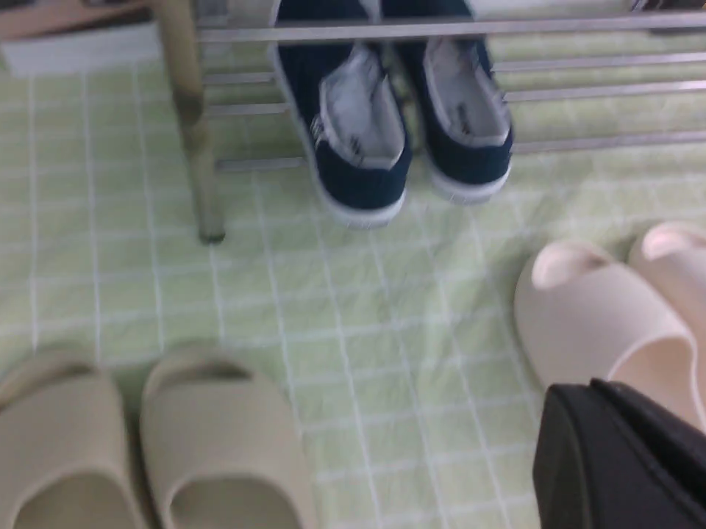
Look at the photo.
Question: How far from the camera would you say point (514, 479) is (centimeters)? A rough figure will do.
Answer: 51 cm

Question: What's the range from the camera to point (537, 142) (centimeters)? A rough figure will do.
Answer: 66 cm

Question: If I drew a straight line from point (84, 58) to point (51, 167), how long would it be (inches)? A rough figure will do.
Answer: 5 in

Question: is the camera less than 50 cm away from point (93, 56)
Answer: Nope

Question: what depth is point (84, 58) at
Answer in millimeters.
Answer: 639 mm

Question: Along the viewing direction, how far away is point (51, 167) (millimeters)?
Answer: 595 mm

